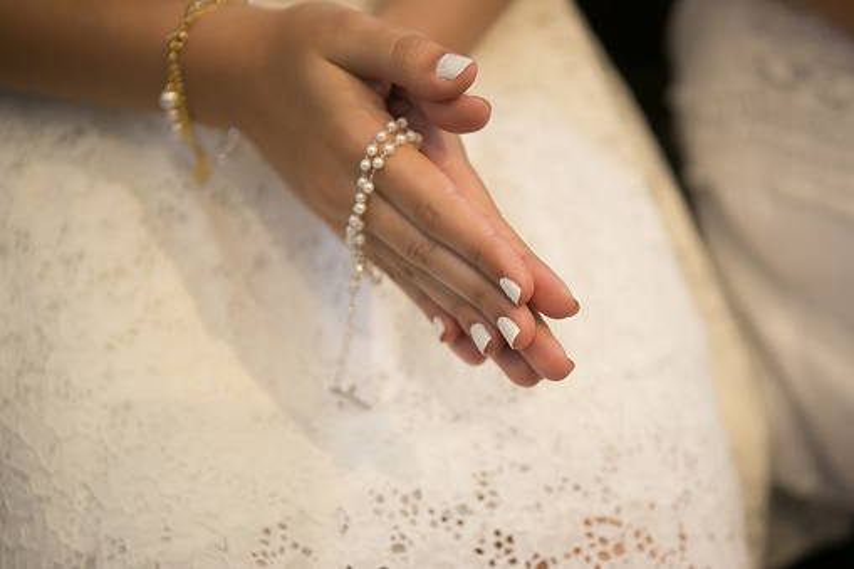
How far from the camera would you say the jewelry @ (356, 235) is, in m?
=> About 0.400 metres
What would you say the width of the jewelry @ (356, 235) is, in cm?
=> About 0.6 centimetres
